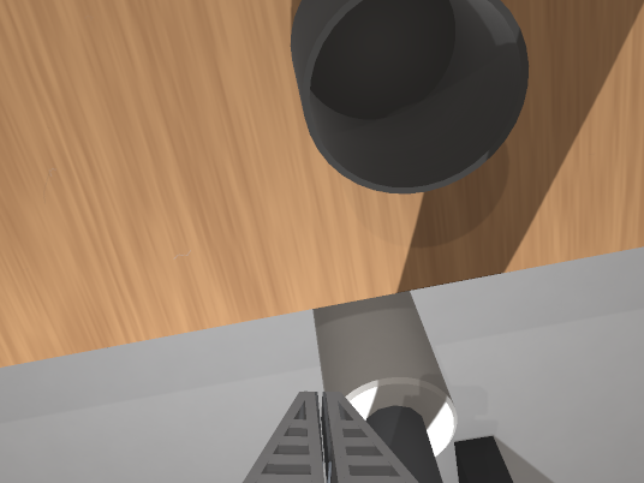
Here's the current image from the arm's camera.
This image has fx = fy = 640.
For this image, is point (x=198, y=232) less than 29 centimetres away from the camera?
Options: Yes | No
No

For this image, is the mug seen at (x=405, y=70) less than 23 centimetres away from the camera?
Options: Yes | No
No

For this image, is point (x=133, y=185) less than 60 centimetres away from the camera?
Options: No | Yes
Yes

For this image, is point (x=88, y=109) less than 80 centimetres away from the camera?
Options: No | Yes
Yes

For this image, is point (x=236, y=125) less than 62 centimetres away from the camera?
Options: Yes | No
Yes

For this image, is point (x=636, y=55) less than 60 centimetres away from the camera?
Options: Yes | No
Yes

